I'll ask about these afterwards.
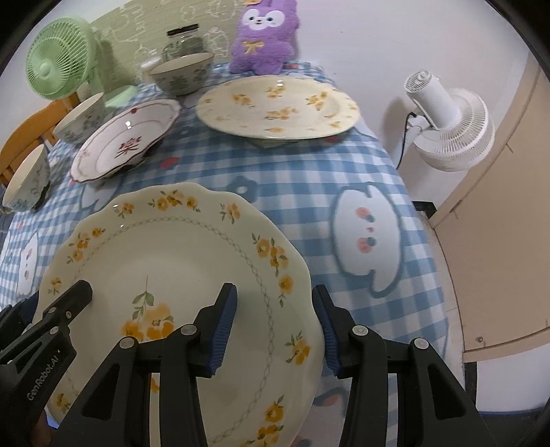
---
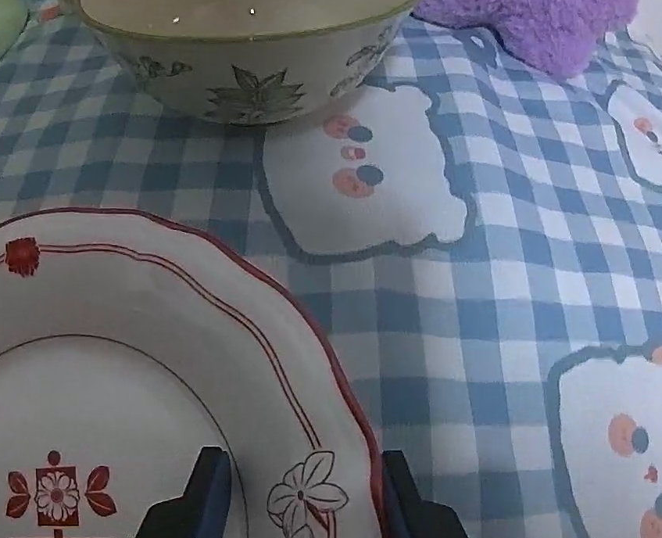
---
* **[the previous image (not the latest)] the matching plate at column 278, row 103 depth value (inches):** 10.4
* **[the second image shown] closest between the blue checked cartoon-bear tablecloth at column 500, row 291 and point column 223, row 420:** point column 223, row 420
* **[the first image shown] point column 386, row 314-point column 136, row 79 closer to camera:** point column 386, row 314
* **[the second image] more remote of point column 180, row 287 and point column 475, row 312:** point column 475, row 312
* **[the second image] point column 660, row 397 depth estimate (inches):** 5.9
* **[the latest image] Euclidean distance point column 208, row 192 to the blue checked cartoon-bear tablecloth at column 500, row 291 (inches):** 4.4
